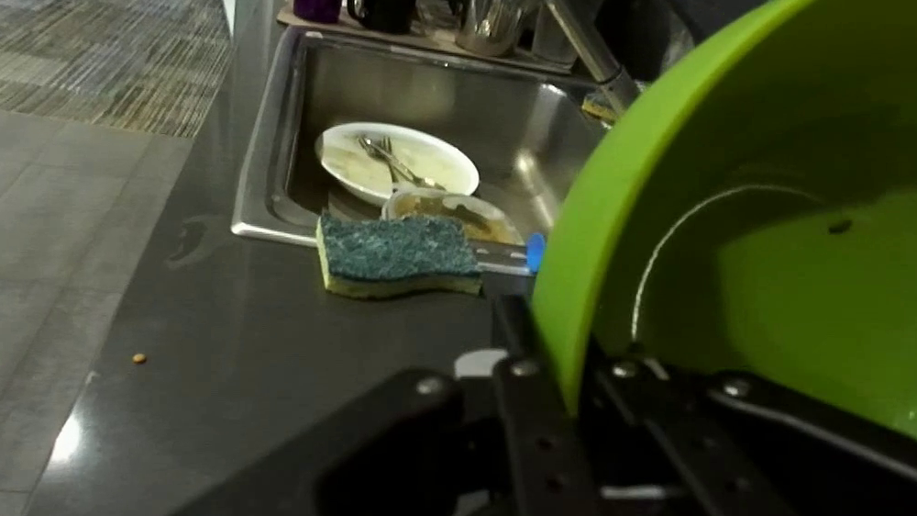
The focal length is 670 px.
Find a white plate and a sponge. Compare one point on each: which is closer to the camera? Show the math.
White plate: pixel (435, 160), depth: about 91.6 cm
Sponge: pixel (398, 256), depth: about 45.6 cm
Depths: 45.6 < 91.6
Closer: sponge
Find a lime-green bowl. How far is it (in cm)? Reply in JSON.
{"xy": [777, 242], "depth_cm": 20.7}
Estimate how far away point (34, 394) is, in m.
1.366
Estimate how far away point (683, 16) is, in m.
0.666
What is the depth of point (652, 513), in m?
0.092
